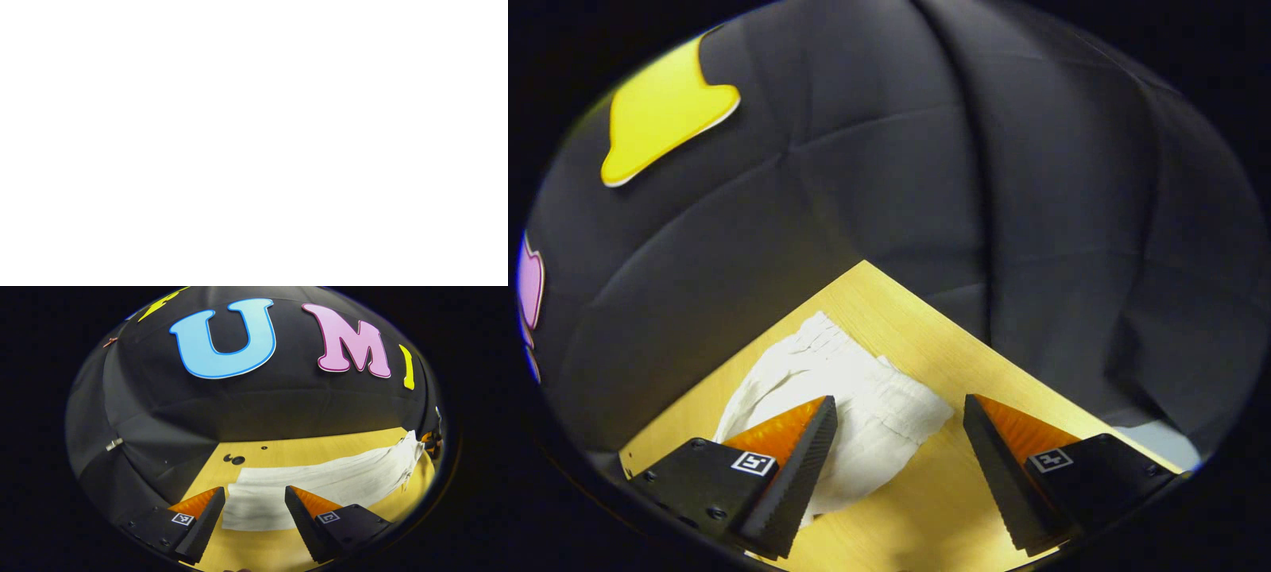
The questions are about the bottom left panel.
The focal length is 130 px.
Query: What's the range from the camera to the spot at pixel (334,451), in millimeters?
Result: around 399 millimeters
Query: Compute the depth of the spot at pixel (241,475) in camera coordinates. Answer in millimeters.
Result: around 389 millimeters
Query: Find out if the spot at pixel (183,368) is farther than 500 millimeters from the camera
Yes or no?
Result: no
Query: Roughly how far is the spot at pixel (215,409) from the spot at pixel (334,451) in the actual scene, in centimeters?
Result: around 47.0 centimeters
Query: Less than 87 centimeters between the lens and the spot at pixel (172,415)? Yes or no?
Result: yes
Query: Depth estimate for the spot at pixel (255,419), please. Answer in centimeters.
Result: around 44.6 centimeters
